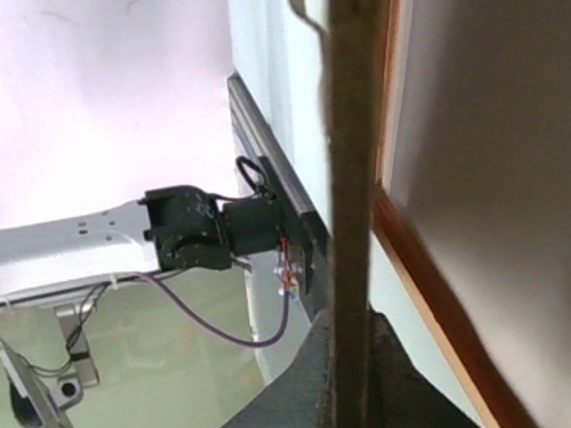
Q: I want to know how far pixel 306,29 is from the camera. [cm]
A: Approx. 57.2 cm
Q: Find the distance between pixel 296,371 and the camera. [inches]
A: Approx. 4.1 in
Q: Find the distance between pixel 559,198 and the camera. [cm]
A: Approx. 26.2 cm
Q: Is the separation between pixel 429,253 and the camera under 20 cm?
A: No
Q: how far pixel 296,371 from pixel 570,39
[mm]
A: Approx. 188 mm
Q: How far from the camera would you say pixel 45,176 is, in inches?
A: Approx. 40.8 in
